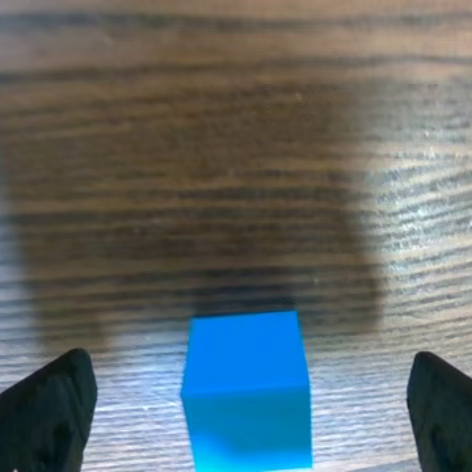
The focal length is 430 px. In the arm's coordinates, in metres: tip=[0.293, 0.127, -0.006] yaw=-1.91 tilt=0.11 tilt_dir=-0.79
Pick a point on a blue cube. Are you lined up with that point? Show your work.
Blue cube: at (245, 386)
Spot straight below the gripper: (255, 372)
Gap right in the image ~ -0.003 m
Gap up in the image ~ 0.008 m (measured parallel to the ground, though from here the point appears below the landing spot)
Image right, in the arm's axes = (cos(yaw), sin(yaw)) = (cos(-1.91), sin(-1.91)) = (-0.333, -0.943)
Image up, in the arm's axes = (-sin(yaw), cos(yaw)) = (0.943, -0.333)
Move = gap right * image right + gap up * image up = -0.003 * (-0.333, -0.943) + 0.008 * (0.943, -0.333) = (0.009, 0.000) m
New position = tip + move = (0.293, 0.127) + (0.009, 0.000) = (0.302, 0.127) m
Length of the move = sqrt(0.009**2 + 0.000**2) = 0.009 m
Lined up (within 0.02 m)? 0.009 < 0.02, so yes
